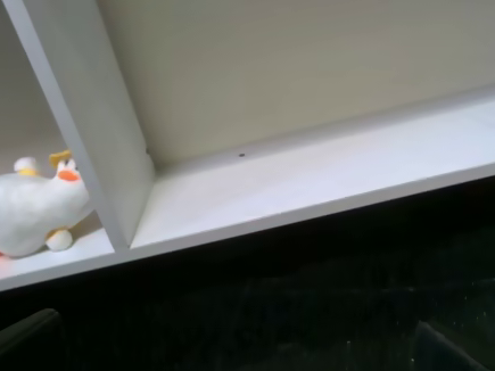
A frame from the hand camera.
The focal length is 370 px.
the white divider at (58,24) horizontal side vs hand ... Left.
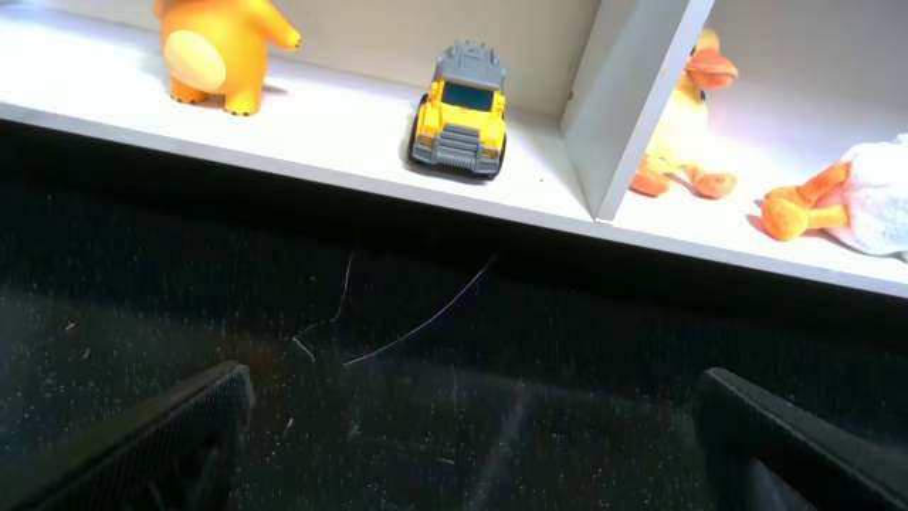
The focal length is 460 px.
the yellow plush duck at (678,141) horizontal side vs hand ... Right.
